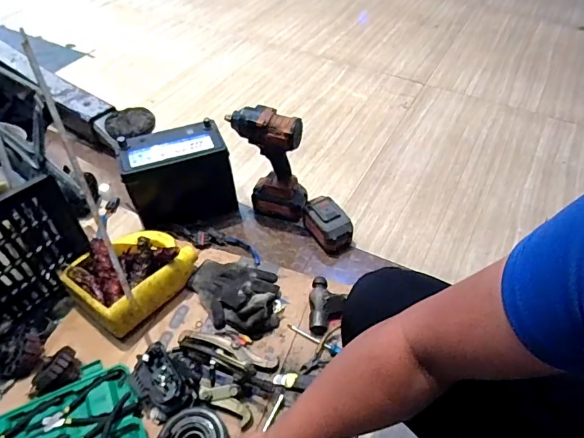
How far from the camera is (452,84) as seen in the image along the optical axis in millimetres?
1576

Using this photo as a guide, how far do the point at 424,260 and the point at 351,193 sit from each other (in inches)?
10.83

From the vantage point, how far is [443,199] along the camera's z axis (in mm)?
1154

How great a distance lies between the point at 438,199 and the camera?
45.43 inches

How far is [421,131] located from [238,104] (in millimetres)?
607

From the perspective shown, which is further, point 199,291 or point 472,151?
point 472,151

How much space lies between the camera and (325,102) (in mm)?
1480

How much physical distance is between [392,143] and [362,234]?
1.313ft

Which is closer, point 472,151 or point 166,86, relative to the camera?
point 472,151

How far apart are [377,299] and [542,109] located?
1294mm

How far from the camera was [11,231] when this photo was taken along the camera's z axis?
0.86 meters

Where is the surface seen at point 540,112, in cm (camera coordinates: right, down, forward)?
(87.2, -37.4, 147.2)

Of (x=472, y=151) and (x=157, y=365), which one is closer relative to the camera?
(x=157, y=365)

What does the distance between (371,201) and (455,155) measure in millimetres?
377

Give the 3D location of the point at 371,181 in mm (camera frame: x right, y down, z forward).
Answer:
(224, -106, 1211)

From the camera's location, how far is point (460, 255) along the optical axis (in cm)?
102.1

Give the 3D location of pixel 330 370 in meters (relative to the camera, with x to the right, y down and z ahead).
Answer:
(0.041, 0.160, 0.458)

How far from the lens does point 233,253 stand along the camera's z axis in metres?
1.05

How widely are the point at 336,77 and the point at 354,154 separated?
16.70 inches

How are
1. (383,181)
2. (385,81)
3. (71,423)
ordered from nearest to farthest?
1. (71,423)
2. (383,181)
3. (385,81)

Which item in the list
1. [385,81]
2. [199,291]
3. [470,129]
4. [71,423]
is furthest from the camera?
[385,81]

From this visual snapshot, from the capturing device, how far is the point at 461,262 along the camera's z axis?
1.00 m

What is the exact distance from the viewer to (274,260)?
40.52 inches
